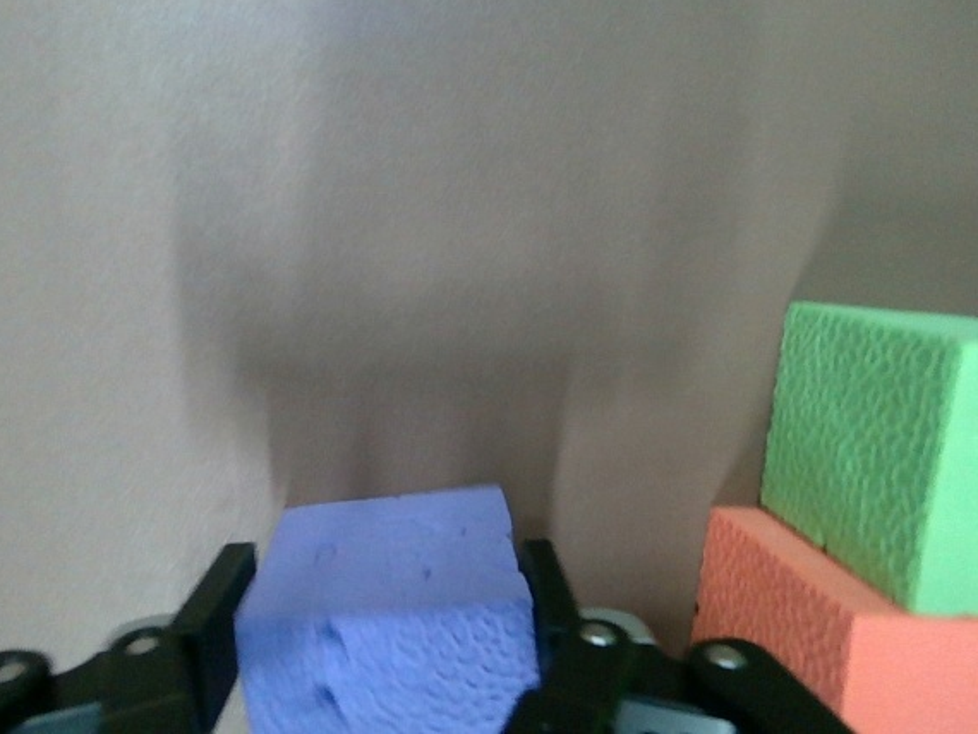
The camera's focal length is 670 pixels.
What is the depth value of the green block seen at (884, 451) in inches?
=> 5.8 inches.
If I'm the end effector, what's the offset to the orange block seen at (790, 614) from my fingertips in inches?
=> Right 3.7 inches, down 0.3 inches and back 0.4 inches.
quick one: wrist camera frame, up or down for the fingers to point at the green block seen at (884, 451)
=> Up.
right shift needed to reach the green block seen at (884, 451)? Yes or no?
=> Yes.
